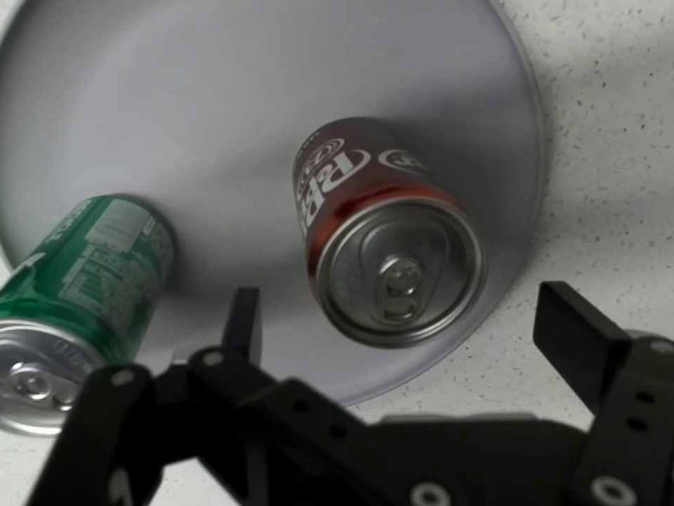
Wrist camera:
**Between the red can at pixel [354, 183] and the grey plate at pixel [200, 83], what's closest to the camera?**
Should be the red can.

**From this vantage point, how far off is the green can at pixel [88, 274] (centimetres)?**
About 18.4 centimetres.

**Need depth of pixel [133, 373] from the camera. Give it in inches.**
Maybe 4.1 inches.

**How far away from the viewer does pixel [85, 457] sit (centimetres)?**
It's about 8.1 centimetres away.

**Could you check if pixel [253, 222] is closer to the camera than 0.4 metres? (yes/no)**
yes

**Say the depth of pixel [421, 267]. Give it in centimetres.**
Around 16.2 centimetres.

